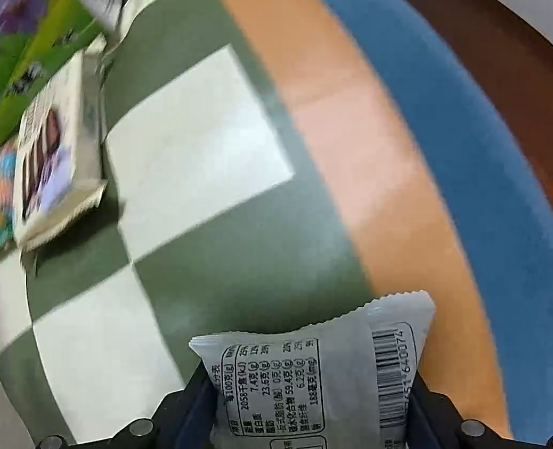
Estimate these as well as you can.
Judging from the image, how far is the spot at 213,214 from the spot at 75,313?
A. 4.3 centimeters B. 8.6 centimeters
B
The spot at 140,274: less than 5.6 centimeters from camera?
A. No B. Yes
A
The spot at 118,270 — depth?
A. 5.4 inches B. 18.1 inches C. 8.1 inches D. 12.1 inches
A
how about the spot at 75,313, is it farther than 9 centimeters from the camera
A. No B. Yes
B
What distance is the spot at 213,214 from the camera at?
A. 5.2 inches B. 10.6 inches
A
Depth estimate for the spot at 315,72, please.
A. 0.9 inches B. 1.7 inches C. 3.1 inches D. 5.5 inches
D
